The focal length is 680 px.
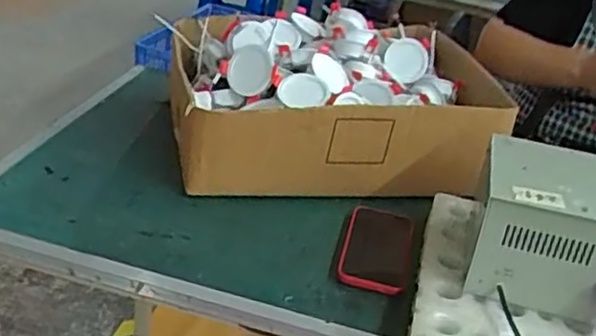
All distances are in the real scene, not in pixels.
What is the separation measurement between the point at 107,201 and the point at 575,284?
22.68 inches

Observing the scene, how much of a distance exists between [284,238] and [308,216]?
7.1 cm

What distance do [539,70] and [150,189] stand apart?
0.635m

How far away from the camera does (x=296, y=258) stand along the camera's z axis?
815 mm

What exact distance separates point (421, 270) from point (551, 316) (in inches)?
5.76

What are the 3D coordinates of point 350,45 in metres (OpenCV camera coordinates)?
(0.080, -0.184, 1.034)

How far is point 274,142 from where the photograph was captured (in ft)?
2.951

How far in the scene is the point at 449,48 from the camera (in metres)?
1.104

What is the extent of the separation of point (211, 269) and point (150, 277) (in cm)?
7.3

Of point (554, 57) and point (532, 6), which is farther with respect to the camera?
point (532, 6)

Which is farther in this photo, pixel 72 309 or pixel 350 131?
pixel 72 309

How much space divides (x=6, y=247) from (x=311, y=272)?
1.192 ft

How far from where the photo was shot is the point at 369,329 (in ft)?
2.392

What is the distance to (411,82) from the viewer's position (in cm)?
110.1

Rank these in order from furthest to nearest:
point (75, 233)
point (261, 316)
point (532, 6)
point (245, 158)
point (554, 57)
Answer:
point (532, 6)
point (554, 57)
point (245, 158)
point (75, 233)
point (261, 316)

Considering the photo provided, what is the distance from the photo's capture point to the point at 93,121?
1124 mm

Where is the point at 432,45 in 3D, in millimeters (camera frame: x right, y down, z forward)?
(225, -206, 1150)

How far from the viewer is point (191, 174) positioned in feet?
3.083

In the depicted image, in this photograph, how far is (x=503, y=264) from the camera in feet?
2.368

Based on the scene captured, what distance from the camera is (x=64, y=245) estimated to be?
0.796 meters

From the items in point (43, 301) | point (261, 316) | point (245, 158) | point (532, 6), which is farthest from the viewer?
point (43, 301)

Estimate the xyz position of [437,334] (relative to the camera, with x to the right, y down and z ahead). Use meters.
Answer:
(0.141, 0.168, 0.682)

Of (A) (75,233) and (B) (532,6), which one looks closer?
(A) (75,233)
